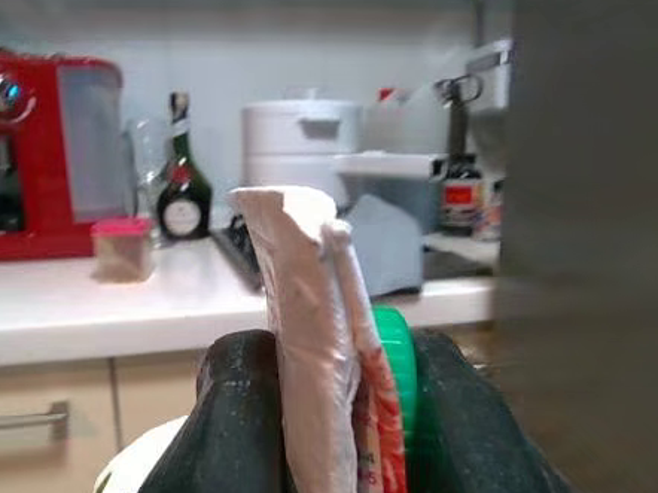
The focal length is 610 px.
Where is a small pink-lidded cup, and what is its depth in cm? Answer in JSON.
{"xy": [121, 250], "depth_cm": 69.5}
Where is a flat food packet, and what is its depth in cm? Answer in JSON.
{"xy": [322, 429], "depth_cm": 6.3}
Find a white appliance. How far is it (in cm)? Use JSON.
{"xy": [301, 140], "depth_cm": 87.4}
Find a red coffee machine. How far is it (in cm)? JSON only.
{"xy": [11, 157], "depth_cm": 84.3}
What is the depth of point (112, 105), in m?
0.879
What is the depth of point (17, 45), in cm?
98.4
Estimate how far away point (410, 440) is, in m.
0.070
